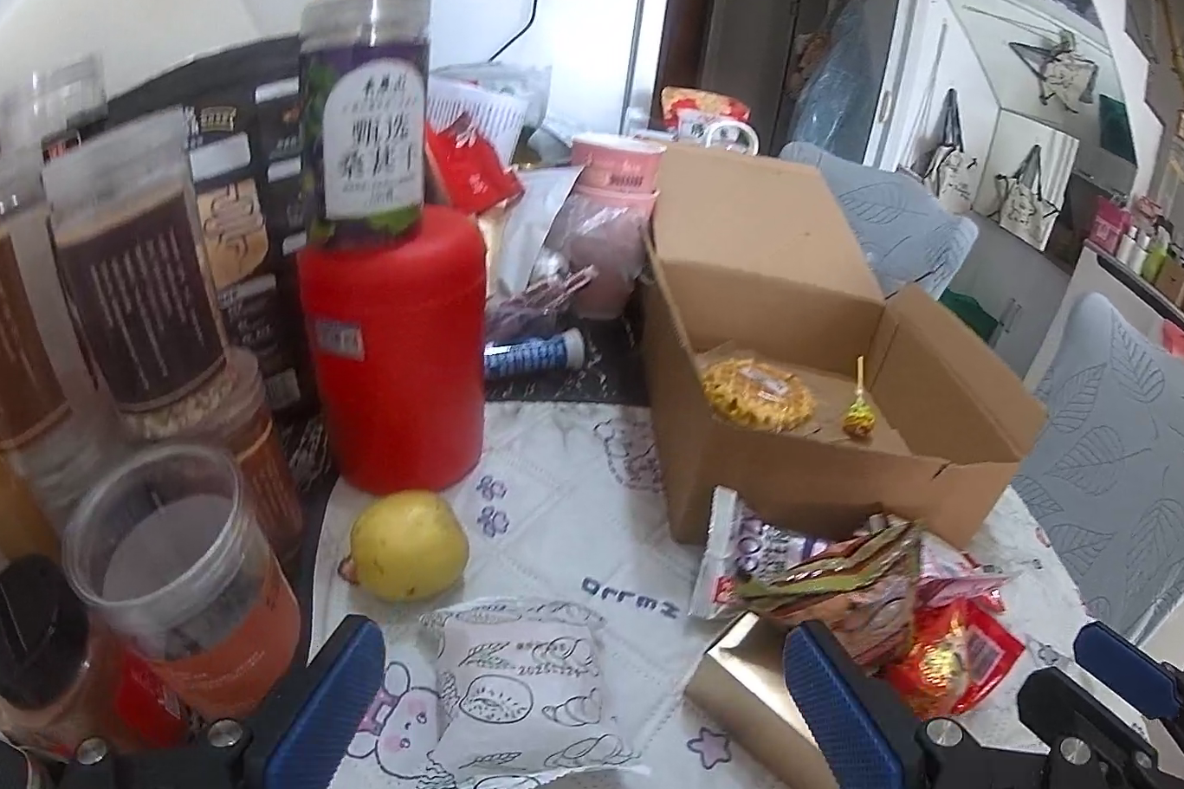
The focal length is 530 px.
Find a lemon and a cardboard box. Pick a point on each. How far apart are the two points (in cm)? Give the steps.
Lemon: at (410, 547), depth ~ 22.9 cm
Cardboard box: at (761, 266), depth ~ 42.4 cm
Gap across the image ~ 31.9 cm
Depth gap = 42.4 - 22.9 = 19.5 cm
Straight-line distance = sqrt(gap across the image**2 + depth gap**2) = sqrt(31.9**2 + 19.5**2) = 37.4 cm
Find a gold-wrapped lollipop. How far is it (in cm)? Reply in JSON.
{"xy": [857, 422], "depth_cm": 38.4}
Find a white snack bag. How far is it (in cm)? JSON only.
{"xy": [520, 669], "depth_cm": 19.1}
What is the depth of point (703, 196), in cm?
46.7
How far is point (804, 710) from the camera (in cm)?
9.7
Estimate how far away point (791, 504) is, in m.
0.27
